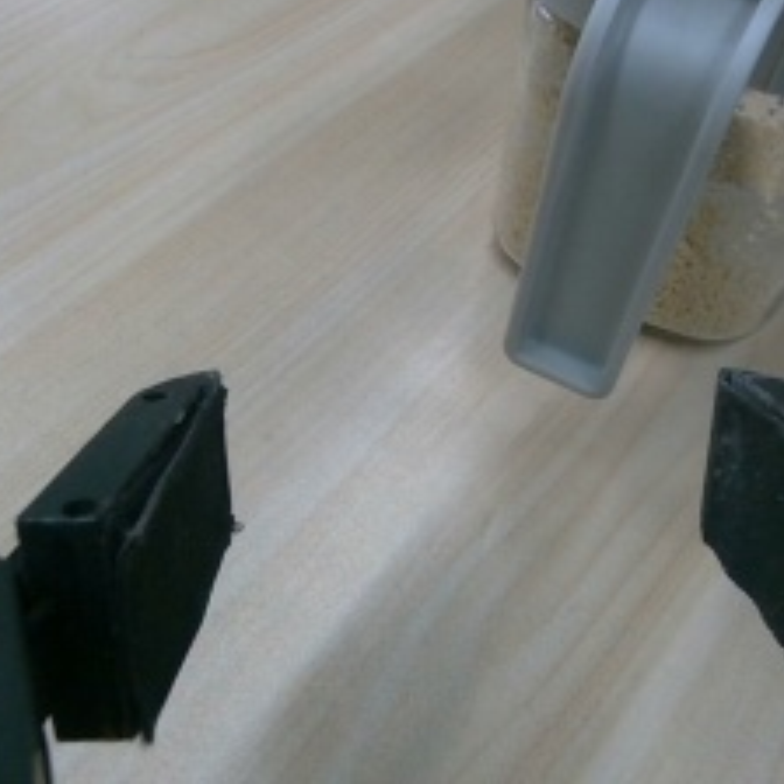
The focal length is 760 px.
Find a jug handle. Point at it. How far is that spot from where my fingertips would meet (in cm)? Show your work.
Where the fingertips would meet: pixel (474, 415), depth ≈ 11.4 cm
Jug handle: pixel (691, 5), depth ≈ 10.4 cm
Ahead = object depth − fingertip depth = 10.4 − 11.4 = -1.0 cm
Right of the fingertips ≈ 2.9 cm
Down from the fingertips ≈ -5.7 cm
Straight-line distance = √(ahead² + right² + down²) = √((-1.0)² + 2.9² + (-5.7)²) = 6.5 cm
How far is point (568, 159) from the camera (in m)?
0.115
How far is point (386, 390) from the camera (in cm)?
17.1
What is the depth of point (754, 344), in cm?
18.1
